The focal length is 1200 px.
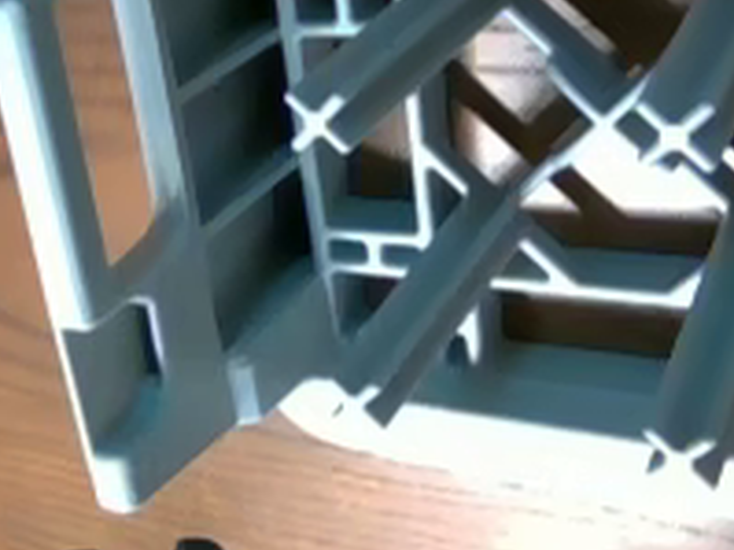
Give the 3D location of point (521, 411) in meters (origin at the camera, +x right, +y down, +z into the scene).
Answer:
(0.033, 0.030, 0.282)

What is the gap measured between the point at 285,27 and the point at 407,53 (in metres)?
0.068

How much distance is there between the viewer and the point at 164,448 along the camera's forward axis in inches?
9.80

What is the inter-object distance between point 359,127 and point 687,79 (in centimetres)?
4.8

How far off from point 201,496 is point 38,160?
20.2 centimetres

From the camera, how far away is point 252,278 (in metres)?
0.285

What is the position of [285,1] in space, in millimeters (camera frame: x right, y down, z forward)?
(-19, -61, 266)

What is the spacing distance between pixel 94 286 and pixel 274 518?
0.171m

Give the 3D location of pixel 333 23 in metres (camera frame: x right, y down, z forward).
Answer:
(-0.008, -0.056, 0.267)

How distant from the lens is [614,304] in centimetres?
28.8

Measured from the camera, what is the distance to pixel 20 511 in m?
0.430

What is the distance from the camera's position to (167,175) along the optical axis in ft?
0.807

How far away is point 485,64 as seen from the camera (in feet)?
0.905

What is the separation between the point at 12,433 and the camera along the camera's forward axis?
0.411 metres

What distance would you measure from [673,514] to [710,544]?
0.011 m

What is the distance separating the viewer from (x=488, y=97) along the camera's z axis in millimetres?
280

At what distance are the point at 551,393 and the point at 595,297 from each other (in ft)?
0.081

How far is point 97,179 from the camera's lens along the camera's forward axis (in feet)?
1.111
